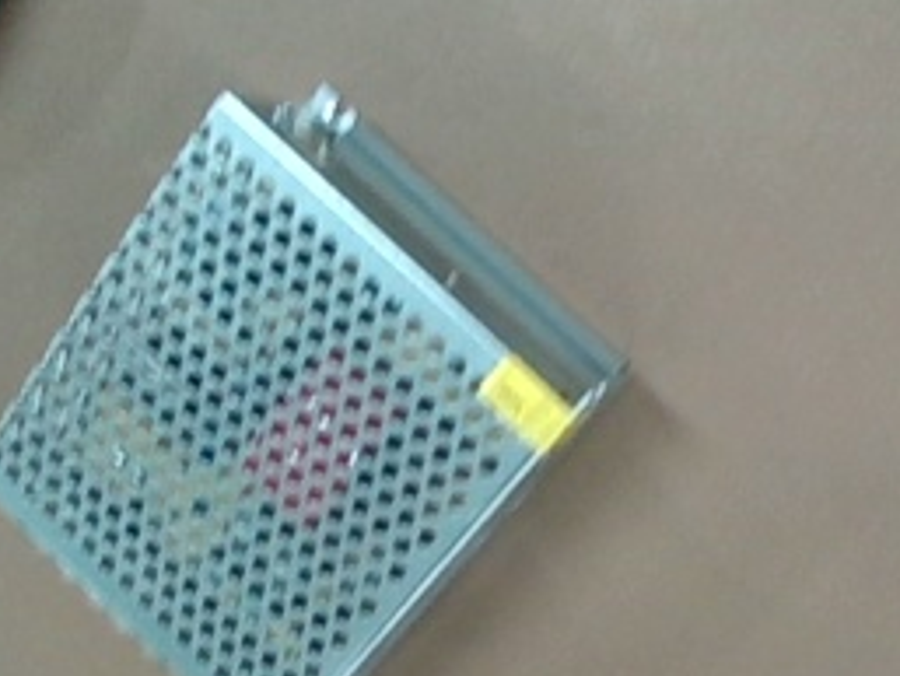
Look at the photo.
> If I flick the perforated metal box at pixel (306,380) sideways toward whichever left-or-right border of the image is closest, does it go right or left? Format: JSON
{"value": "left"}
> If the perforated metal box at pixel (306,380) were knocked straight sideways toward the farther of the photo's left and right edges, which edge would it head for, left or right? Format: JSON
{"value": "right"}
